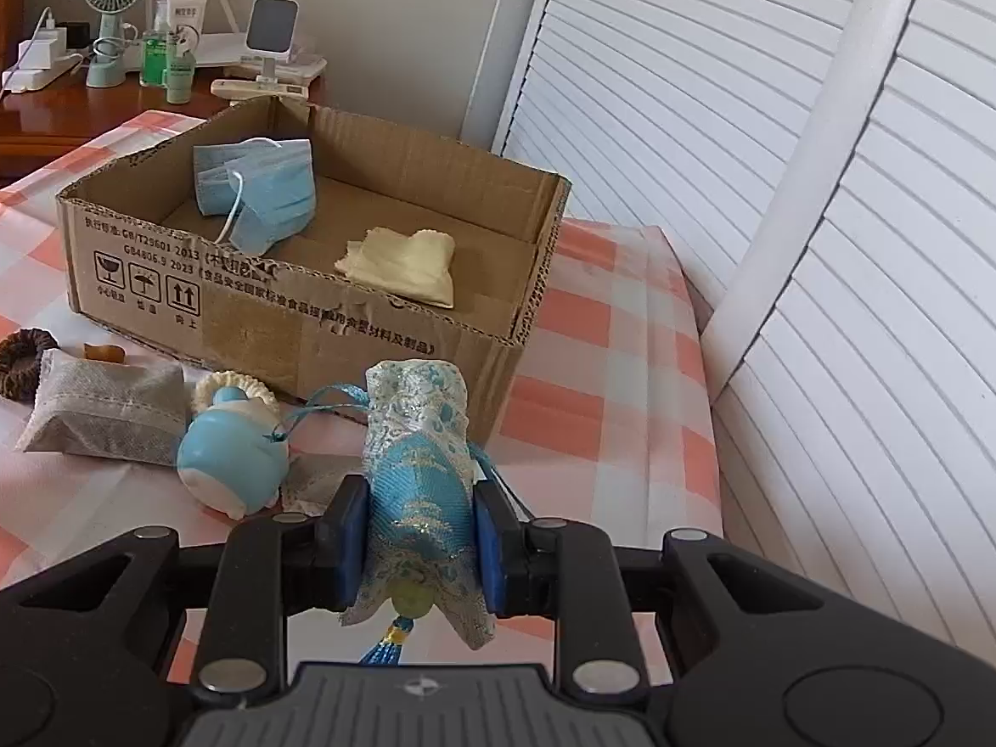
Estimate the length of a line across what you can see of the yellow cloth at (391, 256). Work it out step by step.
True size ≈ 6.9 cm
Edge pixels: (346, 245), (450, 271)
Apparent size = sqrt((450 - 346)^2 + (271 - 245)^2) = 107 px
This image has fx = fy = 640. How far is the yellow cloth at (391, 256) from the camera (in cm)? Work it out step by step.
Distance from the camera = focal length * true size / apparent size = 640 * 6.9 / 107 = 41.3 cm
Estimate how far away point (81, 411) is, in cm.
24.8
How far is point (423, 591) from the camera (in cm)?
12.6
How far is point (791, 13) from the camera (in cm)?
40.1
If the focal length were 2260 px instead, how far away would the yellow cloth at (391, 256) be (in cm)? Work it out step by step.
Distance from the camera = focal length * true size / apparent size = 2260 * 6.9 / 107 = 145.7 cm
